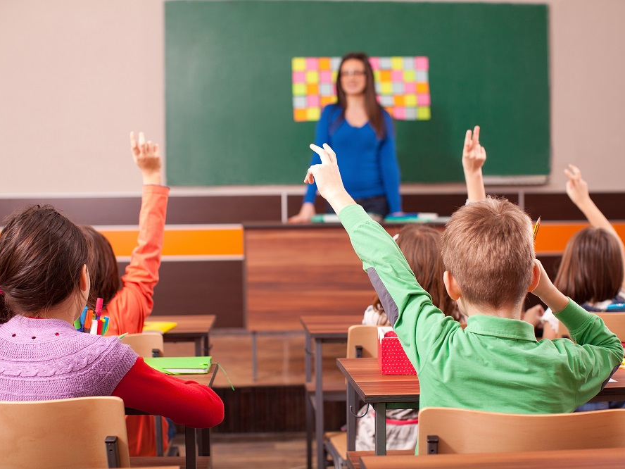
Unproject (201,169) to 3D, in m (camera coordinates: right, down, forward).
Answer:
(-0.86, -0.51, 4.98)

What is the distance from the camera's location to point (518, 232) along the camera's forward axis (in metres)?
1.13

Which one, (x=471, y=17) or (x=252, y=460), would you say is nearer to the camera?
(x=252, y=460)

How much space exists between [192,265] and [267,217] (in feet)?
2.31

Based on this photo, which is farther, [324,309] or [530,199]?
[530,199]

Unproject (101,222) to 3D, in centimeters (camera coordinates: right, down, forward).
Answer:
(-163, -10, 496)

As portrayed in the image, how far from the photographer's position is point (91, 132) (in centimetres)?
499

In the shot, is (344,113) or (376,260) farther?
(344,113)

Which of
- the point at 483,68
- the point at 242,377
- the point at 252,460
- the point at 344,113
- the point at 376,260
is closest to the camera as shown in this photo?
the point at 376,260

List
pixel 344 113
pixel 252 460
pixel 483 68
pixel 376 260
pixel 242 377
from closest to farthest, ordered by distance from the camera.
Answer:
pixel 376 260 → pixel 252 460 → pixel 242 377 → pixel 344 113 → pixel 483 68

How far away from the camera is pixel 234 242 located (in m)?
5.06

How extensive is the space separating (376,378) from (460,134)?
397 cm

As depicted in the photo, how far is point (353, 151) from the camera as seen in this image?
14.3 ft

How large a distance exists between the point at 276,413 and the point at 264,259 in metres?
0.85

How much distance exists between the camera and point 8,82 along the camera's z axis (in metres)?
4.95

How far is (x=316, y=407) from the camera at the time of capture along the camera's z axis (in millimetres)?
2403

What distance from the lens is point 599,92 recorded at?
5.27 meters

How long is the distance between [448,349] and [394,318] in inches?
4.9

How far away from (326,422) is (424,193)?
2389 millimetres

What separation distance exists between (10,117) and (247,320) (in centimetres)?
274

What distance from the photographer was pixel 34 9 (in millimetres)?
4938

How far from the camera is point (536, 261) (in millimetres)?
1159

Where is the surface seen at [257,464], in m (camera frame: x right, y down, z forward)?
(-0.24, 1.02, 2.84)
